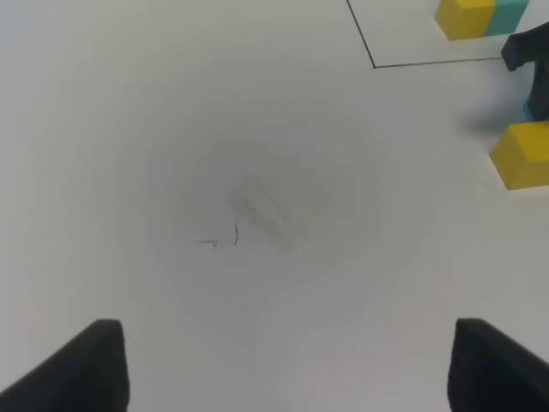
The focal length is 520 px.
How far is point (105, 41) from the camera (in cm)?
51.6
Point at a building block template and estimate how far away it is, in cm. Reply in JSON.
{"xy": [480, 17], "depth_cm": 54.0}
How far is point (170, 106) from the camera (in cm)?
47.1
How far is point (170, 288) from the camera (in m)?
0.368
